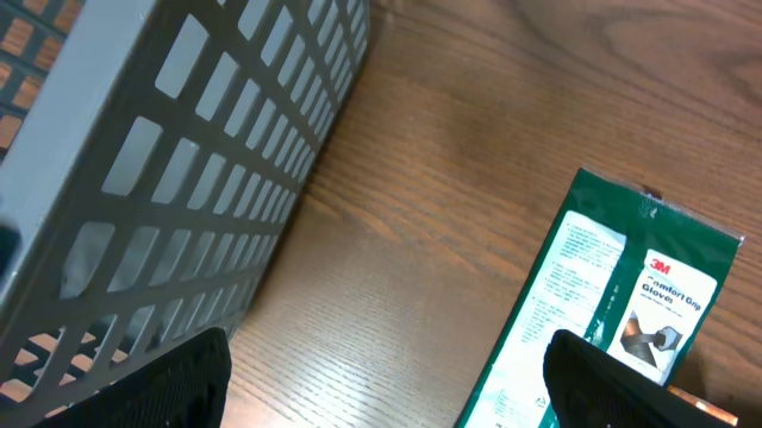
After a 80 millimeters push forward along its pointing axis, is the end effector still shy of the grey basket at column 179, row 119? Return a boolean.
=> false
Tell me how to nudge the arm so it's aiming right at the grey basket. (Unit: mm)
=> left: 70 millimeters; up: 43 millimeters
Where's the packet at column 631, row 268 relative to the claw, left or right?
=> right
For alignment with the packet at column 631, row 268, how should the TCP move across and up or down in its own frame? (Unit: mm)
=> right: 201 millimeters; down: 104 millimeters
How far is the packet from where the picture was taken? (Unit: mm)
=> about 311 millimeters
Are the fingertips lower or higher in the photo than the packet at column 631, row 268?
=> lower
